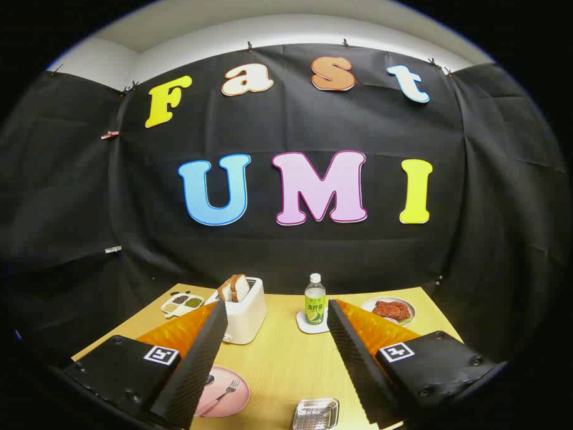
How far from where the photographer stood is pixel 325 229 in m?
0.764

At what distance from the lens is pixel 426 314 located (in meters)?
0.506

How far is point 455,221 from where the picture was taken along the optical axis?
698mm

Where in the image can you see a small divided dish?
[182, 303]

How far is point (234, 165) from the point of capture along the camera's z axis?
752 mm

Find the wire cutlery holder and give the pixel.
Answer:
(315,415)

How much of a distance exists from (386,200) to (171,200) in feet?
2.929

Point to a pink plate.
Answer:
(231, 397)

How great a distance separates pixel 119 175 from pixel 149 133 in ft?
1.025

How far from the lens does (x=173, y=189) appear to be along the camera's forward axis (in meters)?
0.799

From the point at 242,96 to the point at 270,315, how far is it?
3.213 ft

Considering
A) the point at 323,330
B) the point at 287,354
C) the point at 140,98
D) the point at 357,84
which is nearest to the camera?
the point at 287,354

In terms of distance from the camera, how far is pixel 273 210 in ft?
2.529

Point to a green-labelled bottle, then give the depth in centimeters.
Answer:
(314, 303), 52.7 centimeters

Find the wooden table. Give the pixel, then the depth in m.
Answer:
[280,361], 0.401 m

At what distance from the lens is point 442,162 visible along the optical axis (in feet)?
2.167

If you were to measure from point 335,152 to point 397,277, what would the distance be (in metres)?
0.650

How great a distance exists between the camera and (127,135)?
78.0 cm

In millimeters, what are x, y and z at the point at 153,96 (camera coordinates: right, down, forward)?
(-687, -735, 734)

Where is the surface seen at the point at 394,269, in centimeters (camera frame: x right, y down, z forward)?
(46.7, 25.8, 76.4)

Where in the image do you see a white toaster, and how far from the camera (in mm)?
(243, 311), 457 mm

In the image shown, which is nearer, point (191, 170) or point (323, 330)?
point (323, 330)
